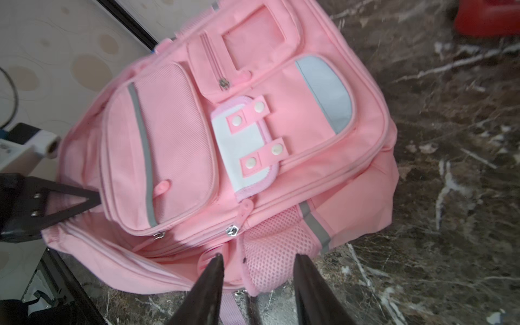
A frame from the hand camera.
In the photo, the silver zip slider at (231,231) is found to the left of the gripper.
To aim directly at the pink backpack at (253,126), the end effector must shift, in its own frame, up.
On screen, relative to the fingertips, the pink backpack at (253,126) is higher.
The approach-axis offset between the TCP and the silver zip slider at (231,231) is 3.0 in.
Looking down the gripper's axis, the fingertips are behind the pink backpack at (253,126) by 5.6 in.
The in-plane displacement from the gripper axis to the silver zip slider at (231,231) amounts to 1.2 in left and 2.3 in down.
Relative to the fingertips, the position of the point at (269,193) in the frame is higher.
